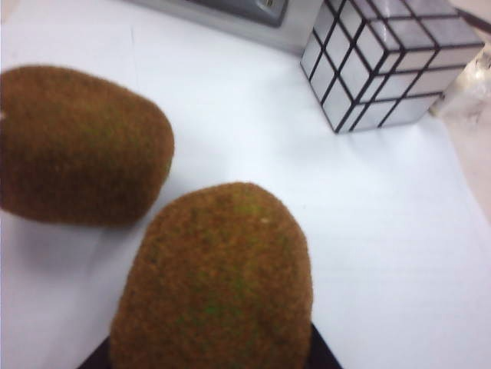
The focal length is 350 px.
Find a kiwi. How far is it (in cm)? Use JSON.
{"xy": [215, 285], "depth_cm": 7.5}
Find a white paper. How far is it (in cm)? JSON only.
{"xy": [368, 246], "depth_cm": 16.3}
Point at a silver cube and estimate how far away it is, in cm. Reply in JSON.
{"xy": [387, 64], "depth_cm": 15.4}
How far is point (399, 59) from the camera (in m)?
0.153
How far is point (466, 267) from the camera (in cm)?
16.6
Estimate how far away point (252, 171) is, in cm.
17.3
